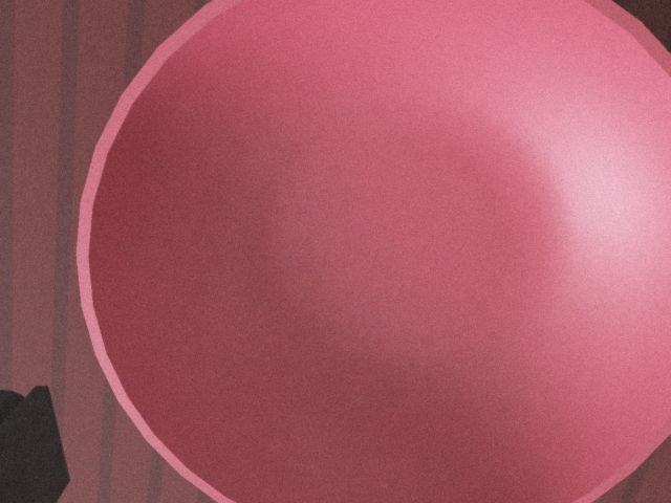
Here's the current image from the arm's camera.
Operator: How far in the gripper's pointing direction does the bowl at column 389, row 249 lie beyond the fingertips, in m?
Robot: 0.089 metres.
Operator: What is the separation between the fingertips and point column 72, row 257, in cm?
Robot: 13.3 centimetres.
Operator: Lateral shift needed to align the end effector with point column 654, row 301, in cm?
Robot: Right: 7.5 centimetres.
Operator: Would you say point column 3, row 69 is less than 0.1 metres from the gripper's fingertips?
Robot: No.
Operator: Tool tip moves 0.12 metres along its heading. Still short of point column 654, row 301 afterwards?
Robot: No.
